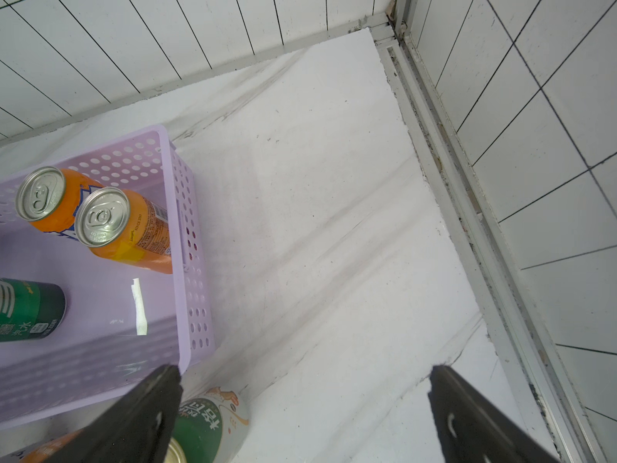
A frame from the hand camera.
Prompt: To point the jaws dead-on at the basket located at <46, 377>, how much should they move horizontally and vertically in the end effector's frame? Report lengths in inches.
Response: left: 13 inches; down: 8 inches

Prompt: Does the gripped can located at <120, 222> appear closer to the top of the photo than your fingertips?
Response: yes

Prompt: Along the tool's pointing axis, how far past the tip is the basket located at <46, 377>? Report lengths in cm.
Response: approx. 14 centimetres

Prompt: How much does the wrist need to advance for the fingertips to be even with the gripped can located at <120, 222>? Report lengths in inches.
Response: approx. 6 inches

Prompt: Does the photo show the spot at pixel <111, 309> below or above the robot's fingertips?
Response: above

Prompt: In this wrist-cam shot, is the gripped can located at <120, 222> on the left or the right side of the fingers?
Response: left

